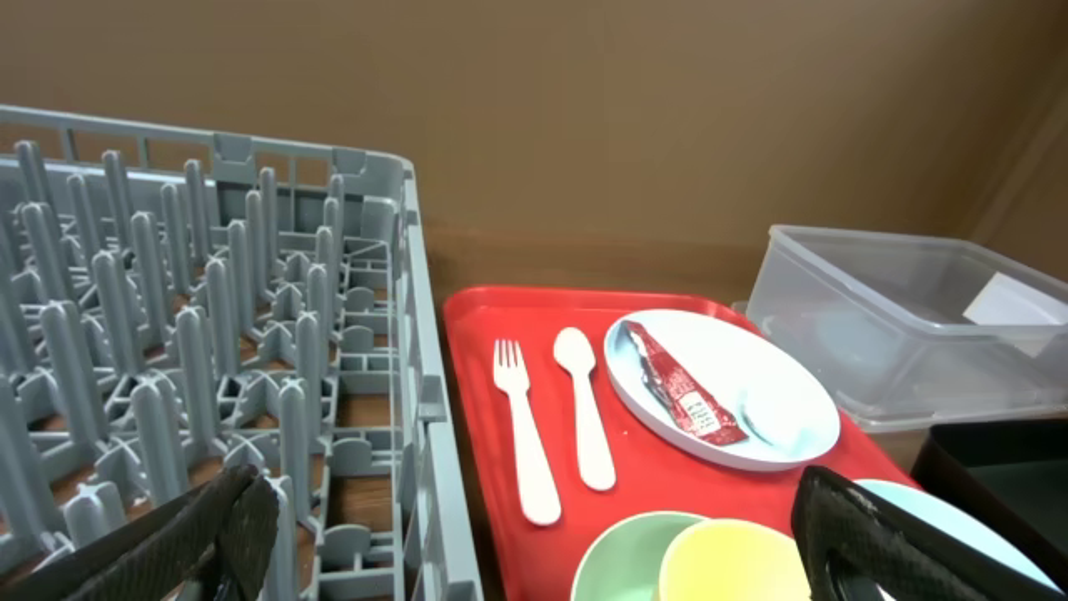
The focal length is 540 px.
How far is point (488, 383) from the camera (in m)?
0.388
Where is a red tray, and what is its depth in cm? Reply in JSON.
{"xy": [670, 481], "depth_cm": 34.1}
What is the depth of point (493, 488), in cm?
30.3
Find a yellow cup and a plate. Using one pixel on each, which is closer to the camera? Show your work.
Yellow cup: at (731, 560), depth ≈ 20.2 cm
Plate: at (740, 366), depth ≈ 46.3 cm
Comparison: 20.2 < 46.3
Closer to the camera: yellow cup
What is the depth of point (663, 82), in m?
0.610
